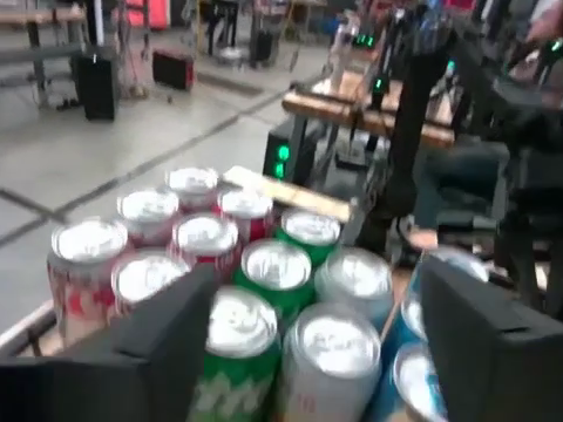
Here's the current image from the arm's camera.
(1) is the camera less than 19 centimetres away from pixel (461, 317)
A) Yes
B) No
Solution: A) Yes
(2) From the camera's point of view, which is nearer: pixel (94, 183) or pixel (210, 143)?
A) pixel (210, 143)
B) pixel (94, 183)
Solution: B) pixel (94, 183)
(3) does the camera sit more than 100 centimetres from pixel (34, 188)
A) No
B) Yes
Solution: B) Yes
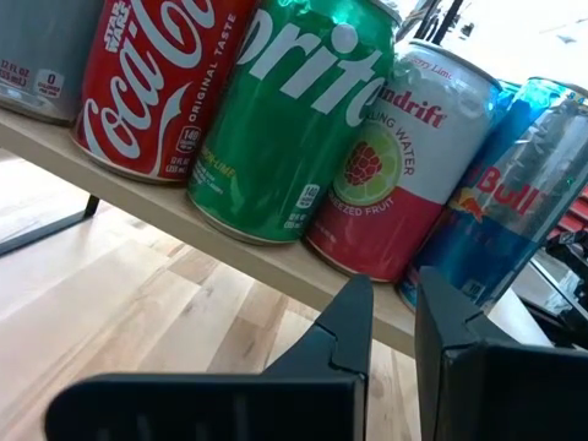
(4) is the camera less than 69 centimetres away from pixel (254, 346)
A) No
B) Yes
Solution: B) Yes
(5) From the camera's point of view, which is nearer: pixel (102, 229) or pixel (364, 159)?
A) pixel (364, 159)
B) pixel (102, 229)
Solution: A) pixel (364, 159)
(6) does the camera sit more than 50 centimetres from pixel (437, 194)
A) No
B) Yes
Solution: A) No
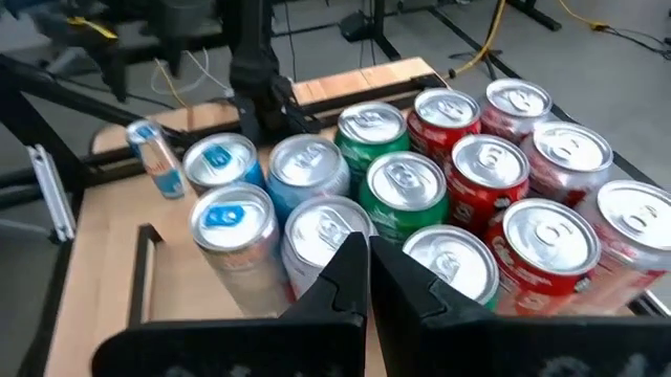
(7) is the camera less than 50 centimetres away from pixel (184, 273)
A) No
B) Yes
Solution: B) Yes
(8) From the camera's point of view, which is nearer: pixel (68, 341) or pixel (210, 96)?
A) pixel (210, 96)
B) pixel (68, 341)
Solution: B) pixel (68, 341)
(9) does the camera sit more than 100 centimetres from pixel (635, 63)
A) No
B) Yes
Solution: B) Yes
